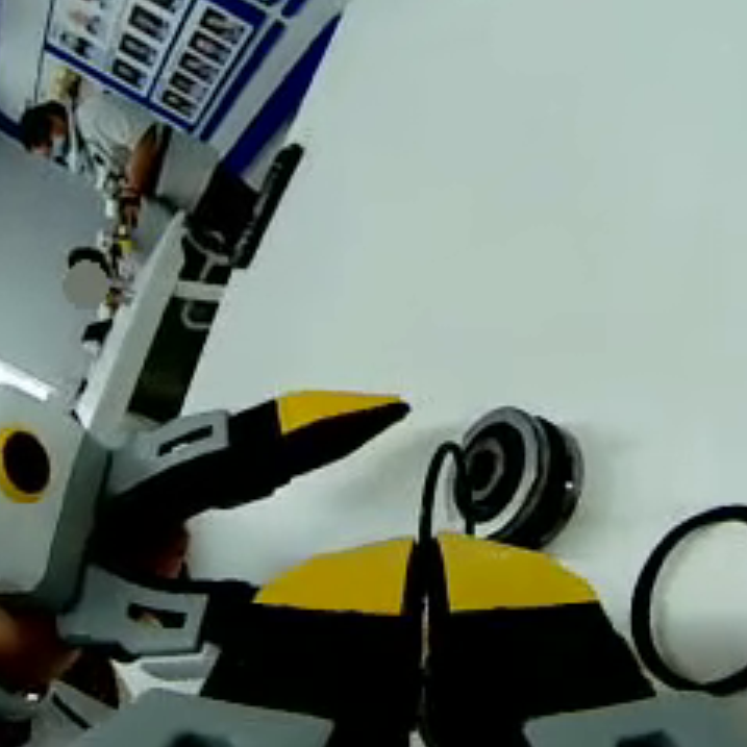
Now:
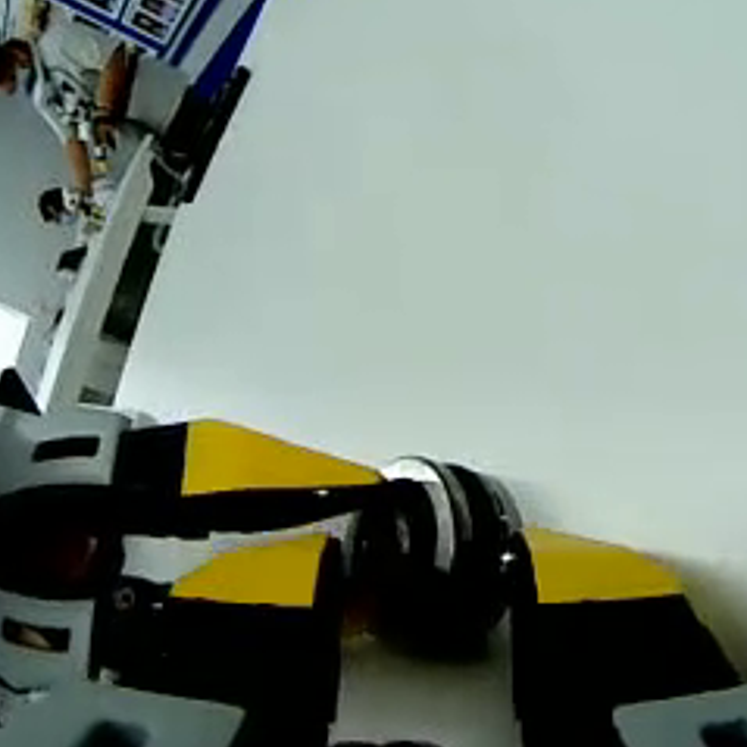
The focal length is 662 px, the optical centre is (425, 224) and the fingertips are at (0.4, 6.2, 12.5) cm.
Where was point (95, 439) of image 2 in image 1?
[209, 427]
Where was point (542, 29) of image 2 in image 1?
[574, 115]
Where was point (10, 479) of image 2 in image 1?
[141, 473]
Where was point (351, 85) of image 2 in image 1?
[409, 161]
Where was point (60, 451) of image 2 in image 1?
[181, 442]
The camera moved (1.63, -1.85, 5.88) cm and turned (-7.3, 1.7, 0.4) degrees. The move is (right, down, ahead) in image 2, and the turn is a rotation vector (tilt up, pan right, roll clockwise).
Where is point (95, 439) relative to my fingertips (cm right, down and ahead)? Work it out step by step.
In image 1: (209, 427)
Lens distortion: too large to triangulate
Depth by eye ≈ 15.1 cm
Right of the camera ≈ -8.6 cm
Down from the camera ≈ 5.6 cm
From the fingertips = (right, down, depth) - fingertips = (-8.6, 5.6, 15.1) - (0.4, 6.2, 12.5) = (-9.0, -0.6, 2.6) cm
Between the fingers? no
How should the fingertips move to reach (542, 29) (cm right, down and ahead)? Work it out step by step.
In image 1: (574, 115)
Lens distortion: small
Corrected for the turn = (574, 115) rotated by (7.3, -1.7, -0.4) degrees = (557, 26)
Disparity in x = 557 - 542 = 15 px
Pixels from centre = 557 - 425 = 132 px
Depth = (focal length × move right - pixels from centre × move ahead) / disparity = (662 × 1.63 - 132 × 5.88) / 15 = (1079.06 - 776.16) / 15 = 302.9 / 15 = 20.2 cm
Right of the camera ≈ 3.7 cm
Down from the camera ≈ -6.2 cm
From the fingertips = (right, down, depth) - fingertips = (3.7, -6.2, 20.2) - (0.4, 6.2, 12.5) = (3.3, -12.4, 7.7) cm
Between the fingers? no
